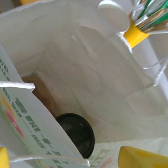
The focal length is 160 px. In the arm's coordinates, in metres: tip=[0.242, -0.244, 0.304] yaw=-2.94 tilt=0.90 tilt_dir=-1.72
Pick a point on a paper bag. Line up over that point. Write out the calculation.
Paper bag: at (101, 78)
Going straight down, the gripper lands at: (8, 158)
Error right in the image ≈ 0.093 m
Error up in the image ≈ 0.104 m
Image right, in the arm's axes = (cos(yaw), sin(yaw)) = (cos(-2.94), sin(-2.94)) = (-0.980, -0.200)
Image up, in the arm's axes = (-sin(yaw), cos(yaw)) = (0.200, -0.980)
Move = error right × image right + error up × image up = 0.093 × (-0.980, -0.200) + 0.104 × (0.200, -0.980) = (-0.070, -0.121) m
Target = tip + move = (0.242, -0.244) + (-0.070, -0.121) = (0.172, -0.365) m
Distance to move = √((-0.070)² + (-0.121)²) = 0.140 m
Already lined up (within 0.02 m)? 0.140 ≥ 0.02, so no
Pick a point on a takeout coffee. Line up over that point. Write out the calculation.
Takeout coffee: at (75, 134)
Going straight down, the gripper lands at: (8, 158)
Error right in the image ≈ 0.090 m
Error up in the image ≈ 0.038 m
Image right, in the arm's axes = (cos(yaw), sin(yaw)) = (cos(-2.94), sin(-2.94)) = (-0.980, -0.200)
Image up, in the arm's axes = (-sin(yaw), cos(yaw)) = (0.200, -0.980)
Move = error right × image right + error up × image up = 0.090 × (-0.980, -0.200) + 0.038 × (0.200, -0.980) = (-0.081, -0.055) m
Target = tip + move = (0.242, -0.244) + (-0.081, -0.055) = (0.161, -0.299) m
Distance to move = √((-0.081)² + (-0.055)²) = 0.098 m
Already lined up (within 0.02 m)? 0.098 ≥ 0.02, so no
